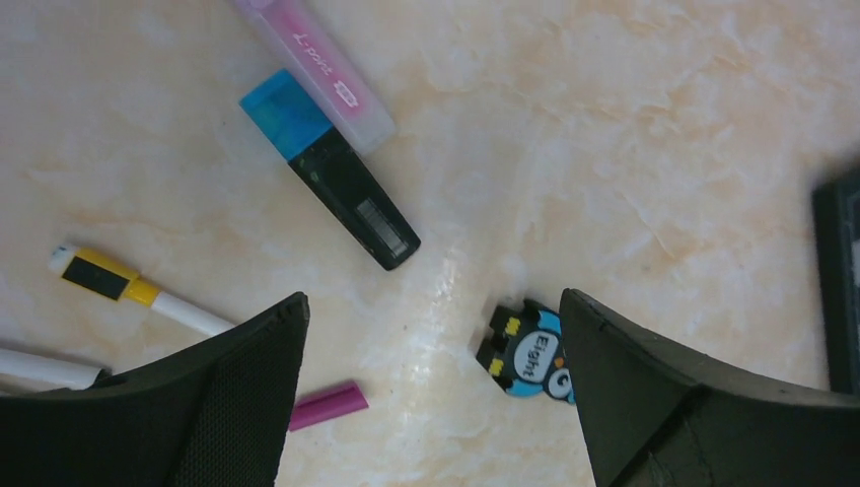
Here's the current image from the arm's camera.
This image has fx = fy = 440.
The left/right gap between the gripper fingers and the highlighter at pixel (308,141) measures 5.8 centimetres left.
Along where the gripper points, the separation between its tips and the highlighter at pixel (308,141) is 8.0 centimetres.
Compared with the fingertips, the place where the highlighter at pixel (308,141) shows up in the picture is higher.
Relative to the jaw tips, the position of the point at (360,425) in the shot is lower.
